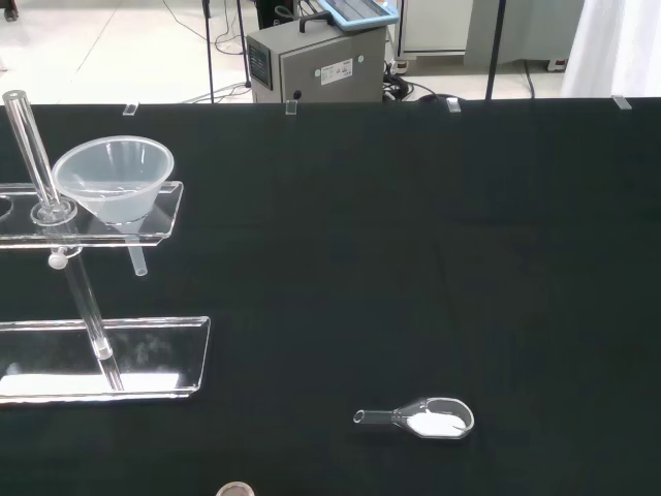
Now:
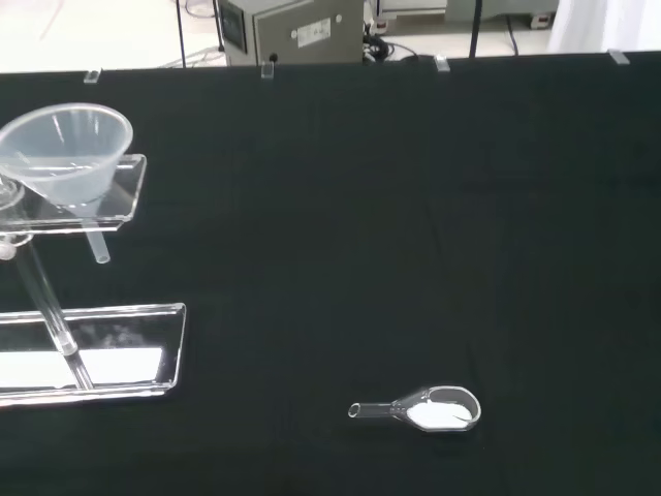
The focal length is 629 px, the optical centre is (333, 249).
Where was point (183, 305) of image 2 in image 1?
[207, 318]
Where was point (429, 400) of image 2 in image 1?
[427, 410]
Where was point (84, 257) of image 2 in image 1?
[123, 272]
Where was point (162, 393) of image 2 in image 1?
[187, 395]
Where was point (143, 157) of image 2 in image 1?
[180, 184]
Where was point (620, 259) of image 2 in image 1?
[611, 290]
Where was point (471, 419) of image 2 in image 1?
[465, 427]
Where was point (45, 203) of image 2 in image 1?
[96, 220]
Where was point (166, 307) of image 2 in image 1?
[192, 320]
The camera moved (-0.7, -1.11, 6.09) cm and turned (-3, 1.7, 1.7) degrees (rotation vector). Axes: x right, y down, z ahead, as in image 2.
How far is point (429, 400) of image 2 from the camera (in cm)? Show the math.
Same point in image 1: (427, 410)
Lens distortion: small
Without the rotation = (427, 410) rotated by (3, -1.7, -1.7) degrees = (411, 372)
Parallax in y = 372 - 400 = -28 px
Pixels from centre = 372 - 249 = 123 px
Depth = (focal length × move down - pixels from centre × move ahead) / parallax = (629 × (-1.11) - 123 × 6.09) / (-28) = (-698.19 - 749.07) / (-28) = -1447.26 / (-28) = 51.7 cm
